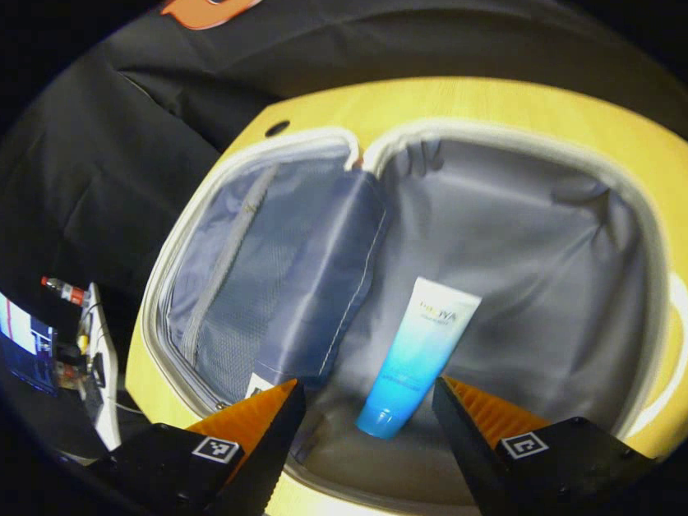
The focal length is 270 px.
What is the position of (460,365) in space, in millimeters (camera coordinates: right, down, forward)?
(73, 77, 139)

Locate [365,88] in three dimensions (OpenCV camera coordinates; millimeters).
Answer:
(27, -344, 369)

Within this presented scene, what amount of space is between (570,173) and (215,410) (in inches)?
12.55

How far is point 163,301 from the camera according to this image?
234 mm

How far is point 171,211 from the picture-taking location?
0.654 m

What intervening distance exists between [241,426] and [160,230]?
80.0cm

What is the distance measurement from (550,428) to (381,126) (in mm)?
362

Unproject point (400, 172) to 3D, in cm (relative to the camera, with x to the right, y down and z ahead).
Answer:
(4.2, -7.4, 18.6)

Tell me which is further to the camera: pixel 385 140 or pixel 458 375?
pixel 385 140

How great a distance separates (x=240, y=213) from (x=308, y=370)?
0.180 m

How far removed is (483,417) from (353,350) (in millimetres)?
97

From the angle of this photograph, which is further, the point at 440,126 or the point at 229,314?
the point at 229,314

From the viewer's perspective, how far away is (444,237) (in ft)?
0.615

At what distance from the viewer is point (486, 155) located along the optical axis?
0.159m

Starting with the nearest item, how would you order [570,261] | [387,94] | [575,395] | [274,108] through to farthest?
[575,395] → [570,261] → [387,94] → [274,108]

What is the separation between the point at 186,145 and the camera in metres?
0.571

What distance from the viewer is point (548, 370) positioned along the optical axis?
4.41 inches

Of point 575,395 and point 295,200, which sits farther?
point 295,200

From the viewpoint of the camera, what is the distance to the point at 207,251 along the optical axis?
0.778ft

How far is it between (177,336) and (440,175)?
28.8 cm

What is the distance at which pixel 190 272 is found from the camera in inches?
9.32

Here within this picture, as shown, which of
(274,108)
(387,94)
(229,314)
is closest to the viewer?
(229,314)

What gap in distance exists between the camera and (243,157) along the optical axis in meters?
0.259
